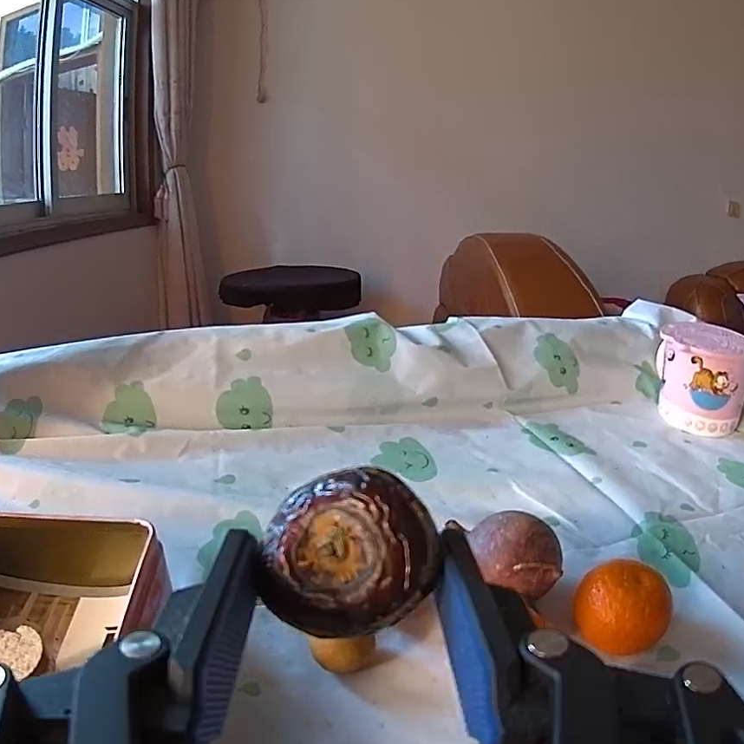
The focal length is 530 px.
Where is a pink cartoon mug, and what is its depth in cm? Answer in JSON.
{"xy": [703, 362], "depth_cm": 37.7}
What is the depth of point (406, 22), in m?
2.014
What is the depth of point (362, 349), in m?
0.451
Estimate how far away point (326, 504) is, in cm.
11.0
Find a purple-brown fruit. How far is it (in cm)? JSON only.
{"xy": [351, 550], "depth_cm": 10.5}
